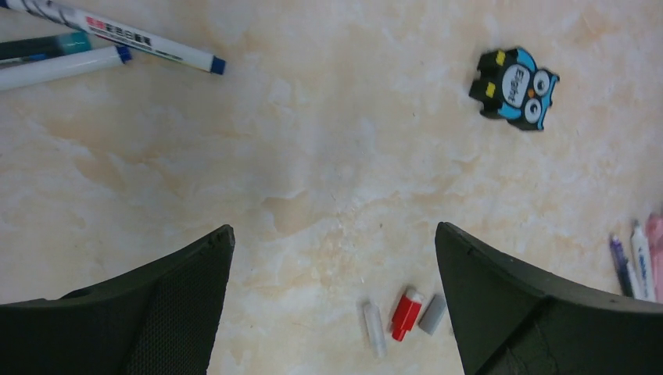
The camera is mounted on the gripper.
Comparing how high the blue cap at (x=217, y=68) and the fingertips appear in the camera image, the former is higher.
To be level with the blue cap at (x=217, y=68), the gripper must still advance 9.7 cm.
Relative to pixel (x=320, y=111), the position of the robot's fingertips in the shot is lower.
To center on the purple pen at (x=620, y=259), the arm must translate right.
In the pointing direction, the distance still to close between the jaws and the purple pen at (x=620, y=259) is 8.9 cm.
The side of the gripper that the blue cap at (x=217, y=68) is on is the left.
